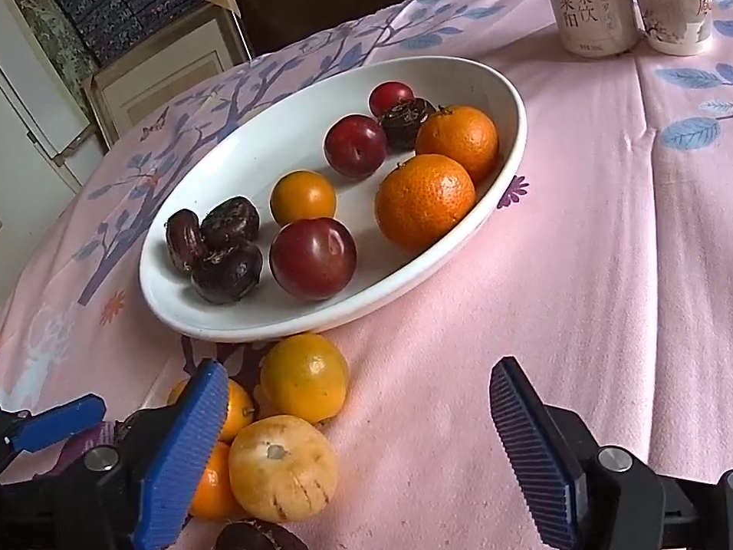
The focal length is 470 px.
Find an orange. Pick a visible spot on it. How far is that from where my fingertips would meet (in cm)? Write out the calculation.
Where the fingertips would meet: pixel (365, 374), depth ~ 12.9 cm
Orange: pixel (424, 197), depth ~ 19.7 cm
Forward = object depth - fingertip depth = 19.7 - 12.9 = 6.8 cm
Right of the fingertips ~ 2.5 cm
Down from the fingertips ~ -5.6 cm
Straight-line distance = sqrt(forward**2 + right**2 + down**2) = sqrt(6.8**2 + 2.5**2 + (-5.6)**2) = 9.2 cm
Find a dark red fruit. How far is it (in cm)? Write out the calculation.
Location: (313, 256)
Edges: (270, 263), (356, 255)
Size in pixels = sqrt((356 - 270)**2 + (263 - 255)**2) = 86 px
Actual size ~ 4.0 cm
Distance from the camera = focal length * actual size / size in pixels = 470 * 4.0 / 86 = 21.9 cm
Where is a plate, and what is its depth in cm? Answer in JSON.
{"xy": [279, 142], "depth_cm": 37.5}
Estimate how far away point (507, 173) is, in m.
0.202
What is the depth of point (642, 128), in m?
0.229
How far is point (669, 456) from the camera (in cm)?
11.9
